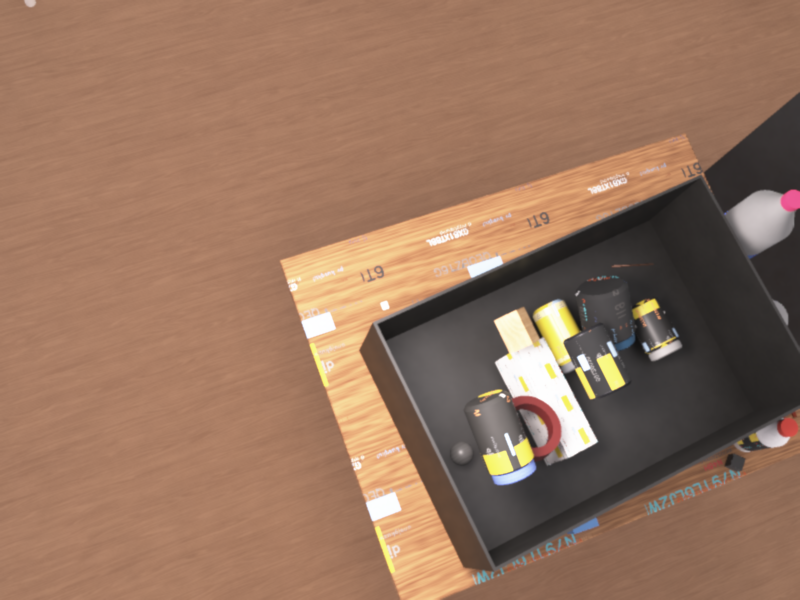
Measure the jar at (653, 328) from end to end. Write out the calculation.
Real size: about 10.1 cm
Edges: (640, 302), (666, 354)
Size in pixels = sqrt((666 - 640)^2 + (354 - 302)^2) = 58 px
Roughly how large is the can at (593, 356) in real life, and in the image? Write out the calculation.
Real size: about 10.8 cm
Edges: (581, 331), (612, 392)
Size in pixels = sqrt((612 - 581)^2 + (392 - 331)^2) = 68 px
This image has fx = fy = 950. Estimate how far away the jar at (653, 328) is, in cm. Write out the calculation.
Depth = focal length * real size / size in pixels = 950 * 10.1 / 58 = 165.4 cm
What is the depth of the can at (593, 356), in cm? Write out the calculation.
Depth = focal length * real size / size in pixels = 950 * 10.8 / 68 = 150.9 cm
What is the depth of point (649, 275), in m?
1.733
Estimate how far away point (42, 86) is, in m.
2.651
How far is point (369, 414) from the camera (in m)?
1.605
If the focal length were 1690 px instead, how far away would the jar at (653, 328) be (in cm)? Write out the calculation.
Depth = focal length * real size / size in pixels = 1690 * 10.1 / 58 = 294.3 cm
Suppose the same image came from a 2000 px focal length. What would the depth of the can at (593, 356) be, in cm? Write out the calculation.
Depth = focal length * real size / size in pixels = 2000 * 10.8 / 68 = 317.6 cm
